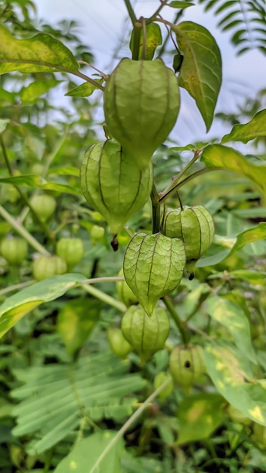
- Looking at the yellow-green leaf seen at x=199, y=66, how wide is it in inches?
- around 0.6 inches
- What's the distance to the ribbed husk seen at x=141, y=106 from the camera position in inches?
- around 7.8 inches
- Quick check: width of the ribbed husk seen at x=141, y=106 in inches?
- around 0.9 inches
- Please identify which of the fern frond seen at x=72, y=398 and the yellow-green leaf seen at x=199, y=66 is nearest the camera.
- the yellow-green leaf
